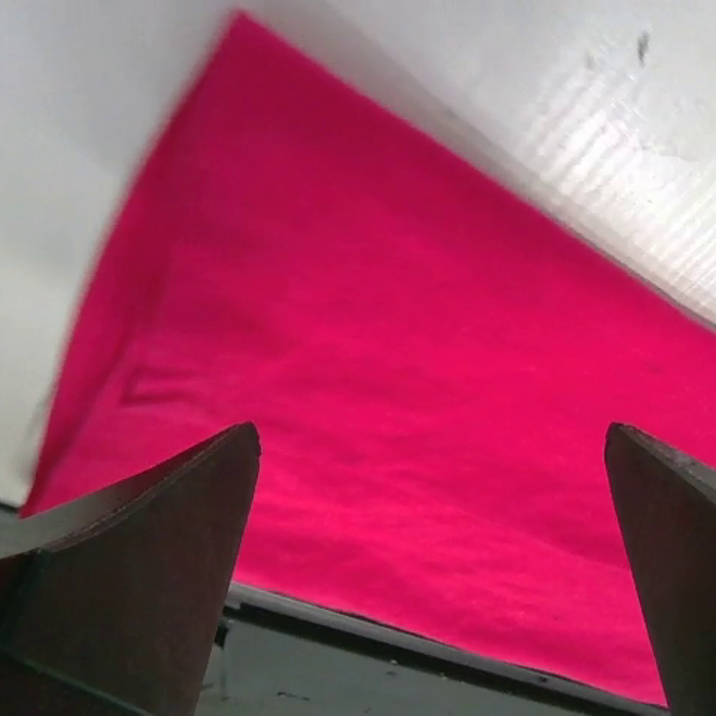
How much lateral travel brings the tool tip in line with the red cloth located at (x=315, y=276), in cm? Answer in JSON. Positive means right. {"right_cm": -3.2}
the depth at the red cloth, in cm? Answer in JSON. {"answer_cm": 17.5}
